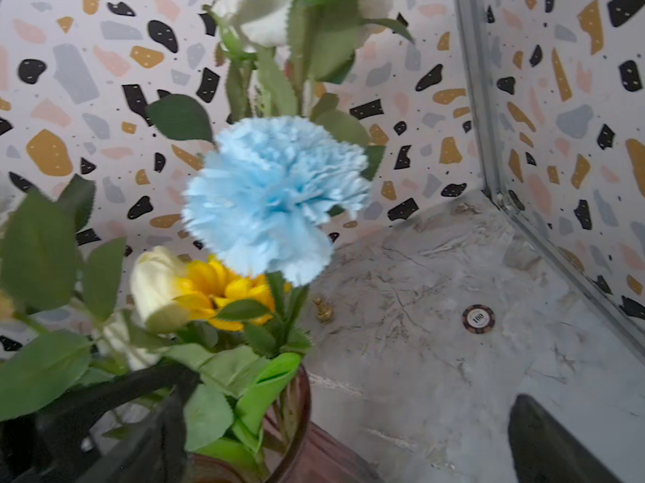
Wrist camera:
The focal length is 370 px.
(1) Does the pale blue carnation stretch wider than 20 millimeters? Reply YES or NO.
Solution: YES
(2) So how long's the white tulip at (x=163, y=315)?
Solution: approx. 43 millimeters
